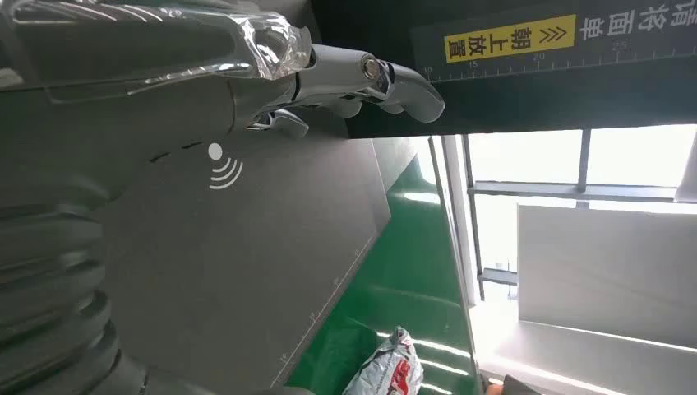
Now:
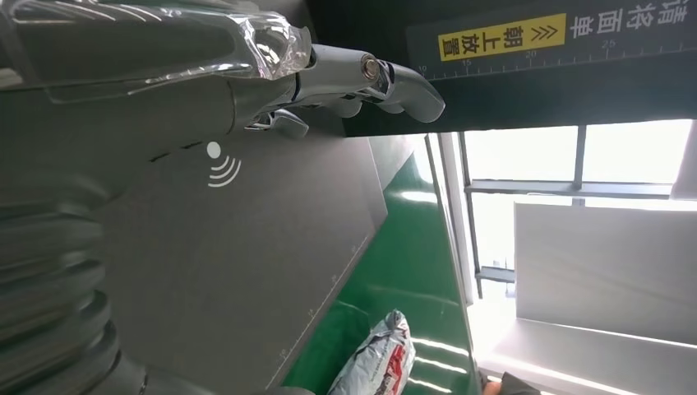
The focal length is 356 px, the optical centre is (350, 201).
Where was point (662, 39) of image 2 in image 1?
[675, 41]
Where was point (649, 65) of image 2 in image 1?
[661, 68]
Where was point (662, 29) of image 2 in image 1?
[674, 31]
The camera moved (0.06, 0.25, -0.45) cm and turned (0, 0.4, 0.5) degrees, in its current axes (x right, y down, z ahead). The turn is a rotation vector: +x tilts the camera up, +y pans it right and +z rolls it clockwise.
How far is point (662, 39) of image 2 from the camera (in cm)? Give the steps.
Match in image 1: (675, 41)
Lens distortion: small
With the camera's turn undone = (675, 41) rotated by (0, -0.4, -0.5) degrees = (669, 39)
Disparity in x = 669 - 662 = 7 px, too small to triangulate
Depth by eye ≈ 23.8 cm
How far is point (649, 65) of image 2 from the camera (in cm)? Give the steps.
Match in image 1: (661, 68)
Lens distortion: small
With the camera's turn undone = (661, 68) rotated by (0, -0.4, -0.5) degrees = (655, 66)
Disparity in x = 655 - 649 = 6 px, too small to triangulate
Depth by eye ≈ 24.8 cm
